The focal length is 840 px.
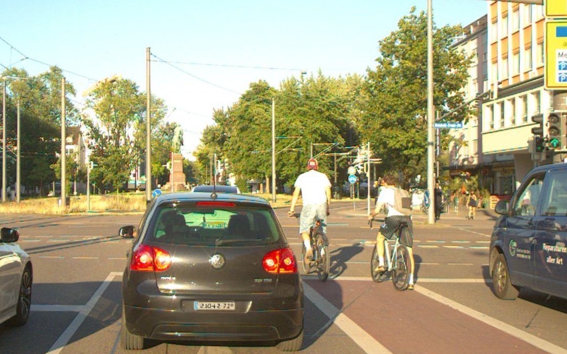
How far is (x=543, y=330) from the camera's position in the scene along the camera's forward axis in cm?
979

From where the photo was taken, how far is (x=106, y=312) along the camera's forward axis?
10140 mm

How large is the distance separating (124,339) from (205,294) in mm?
1530

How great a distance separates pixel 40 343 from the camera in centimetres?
809

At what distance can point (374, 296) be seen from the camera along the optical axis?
484 inches

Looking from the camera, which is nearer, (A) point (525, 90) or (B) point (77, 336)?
(B) point (77, 336)

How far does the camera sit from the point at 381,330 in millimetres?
9437

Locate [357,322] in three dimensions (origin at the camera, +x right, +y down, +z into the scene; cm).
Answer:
(85, 161, 985)

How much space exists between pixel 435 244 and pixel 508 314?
11.8m

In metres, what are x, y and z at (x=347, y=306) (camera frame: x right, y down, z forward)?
(0.82, 1.61, 11.13)

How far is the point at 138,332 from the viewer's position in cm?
716

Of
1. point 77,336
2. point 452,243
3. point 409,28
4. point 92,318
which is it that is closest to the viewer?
point 77,336

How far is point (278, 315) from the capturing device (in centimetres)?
729

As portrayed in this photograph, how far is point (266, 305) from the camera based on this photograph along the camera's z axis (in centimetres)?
722

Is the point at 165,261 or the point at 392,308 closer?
the point at 165,261

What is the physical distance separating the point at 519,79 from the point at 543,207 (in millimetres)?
48752

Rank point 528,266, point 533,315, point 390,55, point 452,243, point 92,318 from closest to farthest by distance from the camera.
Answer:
point 92,318
point 533,315
point 528,266
point 452,243
point 390,55

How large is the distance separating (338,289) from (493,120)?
51072mm

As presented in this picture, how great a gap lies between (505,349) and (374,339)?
1.28 metres

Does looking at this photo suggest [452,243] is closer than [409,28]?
Yes

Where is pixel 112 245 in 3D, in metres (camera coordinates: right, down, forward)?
(-4.18, 1.61, 20.34)

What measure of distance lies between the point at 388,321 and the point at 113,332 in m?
3.29

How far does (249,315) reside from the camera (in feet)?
24.0
